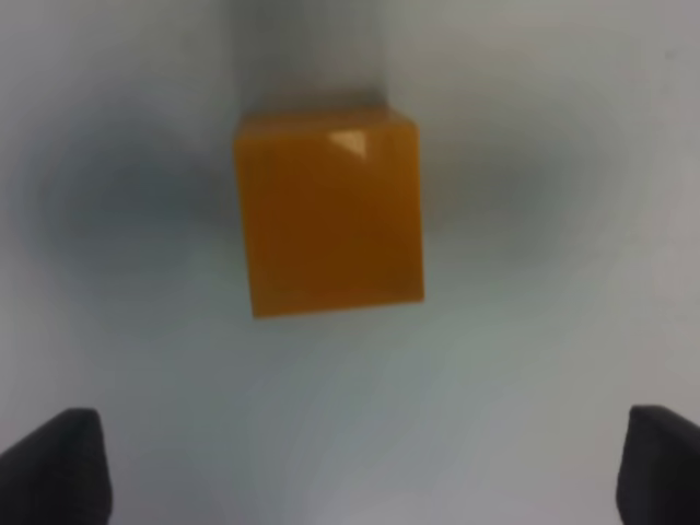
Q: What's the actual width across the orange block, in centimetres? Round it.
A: 4 cm
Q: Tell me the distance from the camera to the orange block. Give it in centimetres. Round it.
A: 14 cm
